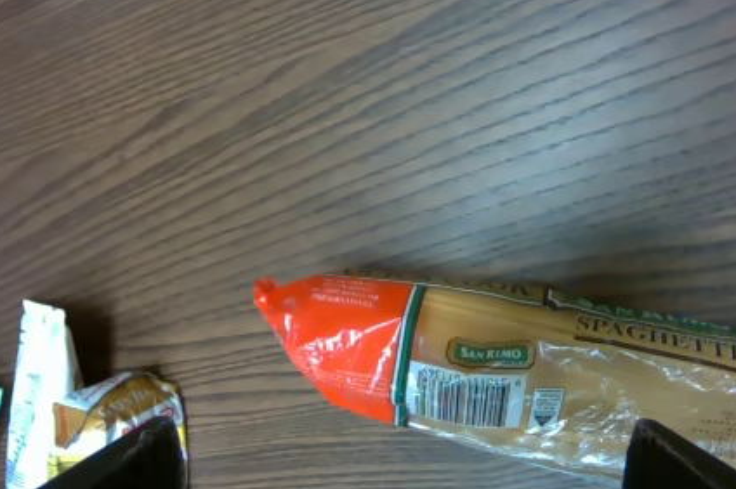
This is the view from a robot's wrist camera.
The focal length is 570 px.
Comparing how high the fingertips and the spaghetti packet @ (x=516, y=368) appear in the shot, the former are lower.
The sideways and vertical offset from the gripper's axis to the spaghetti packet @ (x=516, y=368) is 4.1 centimeters right and 5.5 centimeters down.
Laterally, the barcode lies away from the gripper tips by 2.6 centimeters right.
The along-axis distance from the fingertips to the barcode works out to 9.5 centimeters.
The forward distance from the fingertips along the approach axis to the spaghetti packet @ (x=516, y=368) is 9.6 centimeters.
